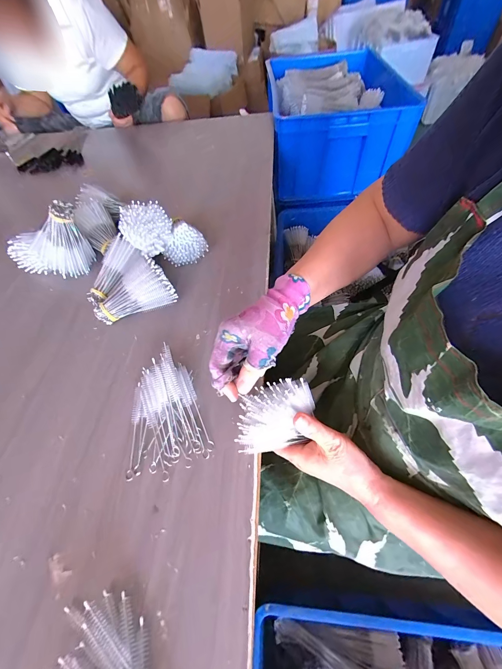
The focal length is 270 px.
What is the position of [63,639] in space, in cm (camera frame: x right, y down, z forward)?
(-15.9, 25.9, 23.2)

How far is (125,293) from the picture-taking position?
40.9cm

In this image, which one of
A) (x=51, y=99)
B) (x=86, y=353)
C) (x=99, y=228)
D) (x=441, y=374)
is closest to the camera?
(x=441, y=374)

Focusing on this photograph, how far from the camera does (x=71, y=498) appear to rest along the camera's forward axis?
0.985 feet

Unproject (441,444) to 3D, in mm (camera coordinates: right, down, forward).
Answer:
(161, 93, 231)

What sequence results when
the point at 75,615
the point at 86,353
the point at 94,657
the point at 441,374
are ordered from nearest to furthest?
the point at 441,374 < the point at 94,657 < the point at 75,615 < the point at 86,353

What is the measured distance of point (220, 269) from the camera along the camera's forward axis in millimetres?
492

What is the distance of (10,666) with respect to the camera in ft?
0.741

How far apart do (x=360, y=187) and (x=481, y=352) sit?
0.856 m

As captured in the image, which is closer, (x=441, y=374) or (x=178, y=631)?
(x=441, y=374)

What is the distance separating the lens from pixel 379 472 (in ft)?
0.956

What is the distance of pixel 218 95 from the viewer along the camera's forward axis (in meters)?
1.707

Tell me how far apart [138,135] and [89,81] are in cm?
34.9

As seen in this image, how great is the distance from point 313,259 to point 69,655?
1.391 feet

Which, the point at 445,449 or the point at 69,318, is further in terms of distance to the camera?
the point at 69,318

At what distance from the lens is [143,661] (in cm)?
22.2

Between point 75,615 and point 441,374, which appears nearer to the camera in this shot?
point 441,374

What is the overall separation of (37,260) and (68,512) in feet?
1.444

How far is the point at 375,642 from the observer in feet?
1.796

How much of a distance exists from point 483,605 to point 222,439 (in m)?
0.270

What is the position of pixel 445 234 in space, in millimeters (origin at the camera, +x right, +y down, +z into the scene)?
(156, -80, 219)

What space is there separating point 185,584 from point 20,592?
15.7 cm

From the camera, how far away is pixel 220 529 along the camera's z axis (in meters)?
0.273
